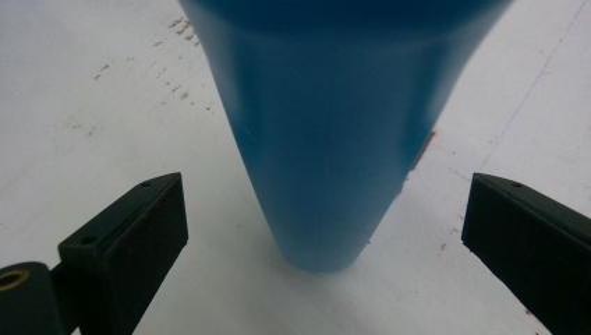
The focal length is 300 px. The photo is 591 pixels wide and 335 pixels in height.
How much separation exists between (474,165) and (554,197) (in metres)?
0.045

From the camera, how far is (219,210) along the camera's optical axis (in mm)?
181

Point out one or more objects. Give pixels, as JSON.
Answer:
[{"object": "bottle", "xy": [328, 131]}]

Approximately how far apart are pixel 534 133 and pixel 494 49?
0.075 metres

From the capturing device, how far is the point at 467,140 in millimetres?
194

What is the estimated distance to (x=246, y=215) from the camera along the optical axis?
0.178 meters

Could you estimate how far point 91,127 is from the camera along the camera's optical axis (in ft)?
0.696

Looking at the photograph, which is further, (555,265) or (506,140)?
(506,140)

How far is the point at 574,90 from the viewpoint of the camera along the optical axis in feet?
0.681

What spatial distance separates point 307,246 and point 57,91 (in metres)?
0.231

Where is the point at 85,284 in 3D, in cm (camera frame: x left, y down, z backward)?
(4.2, 2.3, -6.0)

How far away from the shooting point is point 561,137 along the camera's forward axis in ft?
0.629

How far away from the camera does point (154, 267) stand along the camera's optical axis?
7.7 cm

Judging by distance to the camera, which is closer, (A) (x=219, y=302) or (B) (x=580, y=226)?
(B) (x=580, y=226)

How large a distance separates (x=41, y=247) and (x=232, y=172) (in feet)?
0.388

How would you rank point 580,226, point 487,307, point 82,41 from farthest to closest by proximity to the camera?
point 82,41, point 487,307, point 580,226

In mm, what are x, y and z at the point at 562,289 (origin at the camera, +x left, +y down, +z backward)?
(-58, 26, -65)

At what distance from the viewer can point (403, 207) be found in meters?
0.176
